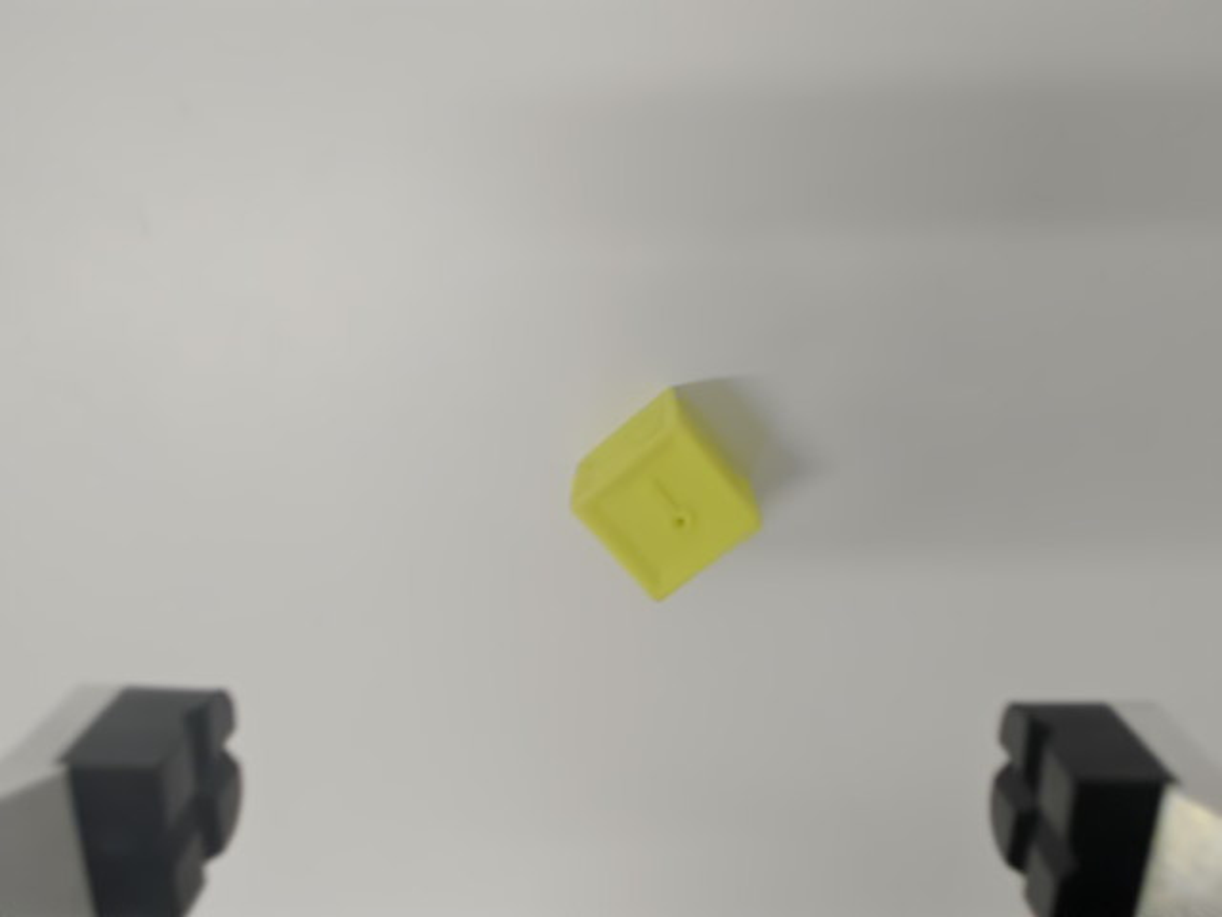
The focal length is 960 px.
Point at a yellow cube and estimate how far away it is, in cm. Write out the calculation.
Position in the image: (669, 505)
Opposite edges: (605, 545), (720, 453)
Size in the image = √((720 − 605)² + (545 − 453)²) = 147 px
Actual size ≈ 5.6 cm
Distance from the camera = focal length × actual size ÷ size in the image = 960 × 5.6 ÷ 147 = 36.6 cm
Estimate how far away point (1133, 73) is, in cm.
37.0
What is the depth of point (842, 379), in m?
0.40
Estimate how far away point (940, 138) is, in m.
0.38
